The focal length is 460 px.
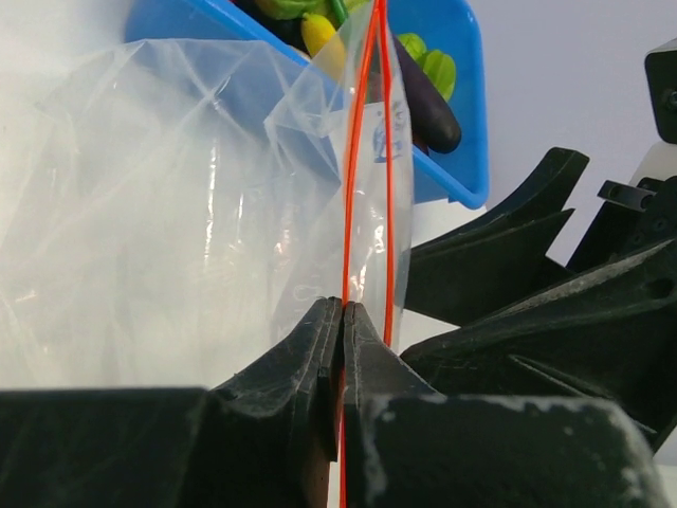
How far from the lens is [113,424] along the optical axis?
33mm

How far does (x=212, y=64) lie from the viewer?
0.40m

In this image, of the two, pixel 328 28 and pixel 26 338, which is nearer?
pixel 26 338

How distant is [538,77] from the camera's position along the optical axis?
0.72m

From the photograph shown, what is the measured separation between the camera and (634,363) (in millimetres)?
142

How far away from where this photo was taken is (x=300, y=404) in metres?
0.07

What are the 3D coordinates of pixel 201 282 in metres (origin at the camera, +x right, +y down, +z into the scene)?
(-0.111, 0.023, 0.378)

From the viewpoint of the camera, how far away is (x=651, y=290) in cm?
12.9

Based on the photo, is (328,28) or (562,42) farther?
(562,42)

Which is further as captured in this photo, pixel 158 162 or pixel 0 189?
pixel 158 162

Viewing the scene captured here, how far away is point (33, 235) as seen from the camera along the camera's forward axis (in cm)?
30.4

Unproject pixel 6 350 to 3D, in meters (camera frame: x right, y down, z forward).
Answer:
(-0.197, 0.058, 0.279)

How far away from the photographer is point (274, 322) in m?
0.41

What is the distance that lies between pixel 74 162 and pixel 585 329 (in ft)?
1.11

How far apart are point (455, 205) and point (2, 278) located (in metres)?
0.57

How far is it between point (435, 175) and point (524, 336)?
1.031 ft

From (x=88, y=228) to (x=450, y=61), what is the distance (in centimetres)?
44.6

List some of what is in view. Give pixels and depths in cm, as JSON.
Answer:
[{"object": "bag", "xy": [168, 212], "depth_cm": 37.2}]
